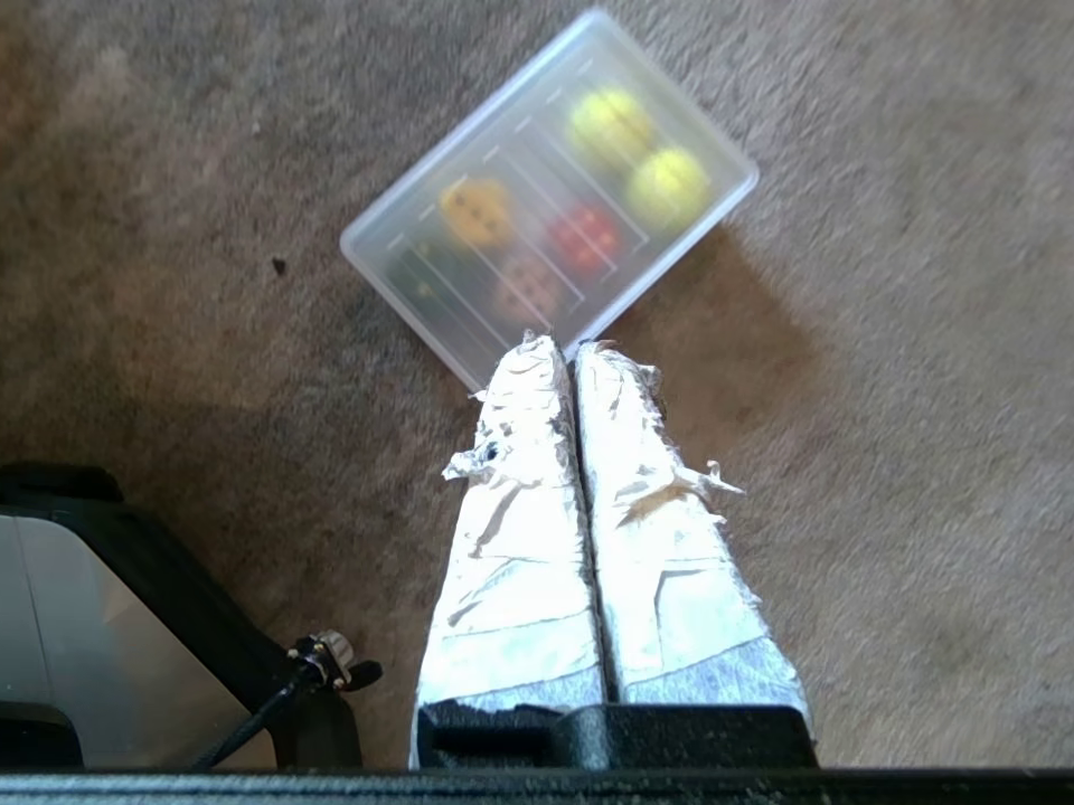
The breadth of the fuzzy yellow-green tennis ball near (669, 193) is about 6.2 cm.
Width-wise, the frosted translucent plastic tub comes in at 17.9 cm.
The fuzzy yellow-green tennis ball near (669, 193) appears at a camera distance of 53.7 cm.
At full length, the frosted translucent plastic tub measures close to 26.3 cm.
